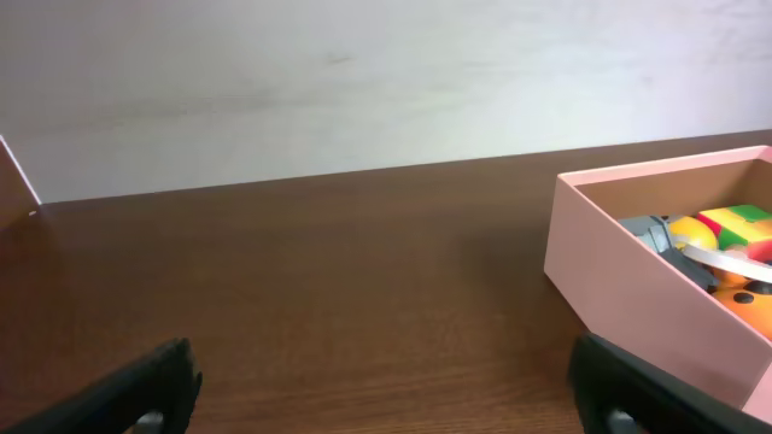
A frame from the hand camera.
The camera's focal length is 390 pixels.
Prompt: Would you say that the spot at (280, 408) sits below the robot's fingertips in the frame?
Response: Yes

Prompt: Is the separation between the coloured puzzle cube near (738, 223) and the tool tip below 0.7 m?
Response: Yes

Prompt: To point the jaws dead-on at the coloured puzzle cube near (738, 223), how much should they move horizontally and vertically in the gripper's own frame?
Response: Right by 0.294 m; down by 0.074 m

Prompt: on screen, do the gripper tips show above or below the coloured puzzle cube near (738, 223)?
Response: Below

